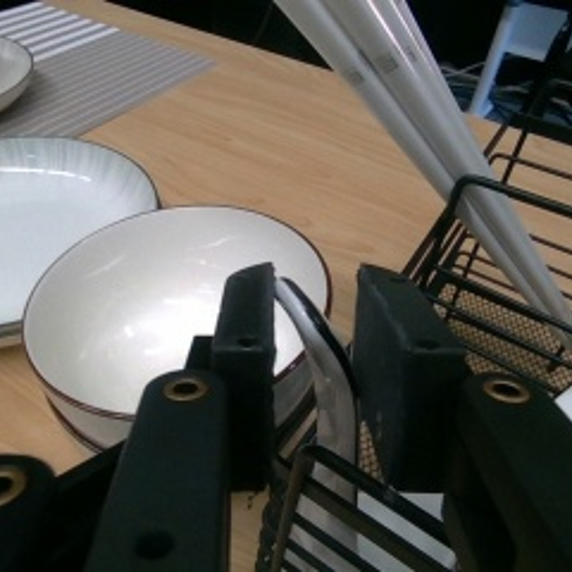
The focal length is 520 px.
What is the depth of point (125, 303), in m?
0.220
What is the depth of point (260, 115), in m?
0.487
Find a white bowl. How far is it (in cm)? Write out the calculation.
Position in the image: (125, 299)
Endpoints: (41, 378), (285, 224)
Size in pixels = √((285 - 41)² + (378 - 224)²) = 289 px
Actual size ≈ 11.2 cm
Distance = focal length · actual size / size in pixels = 520 · 11.2 / 289 = 20.2 cm
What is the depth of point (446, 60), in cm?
206.5
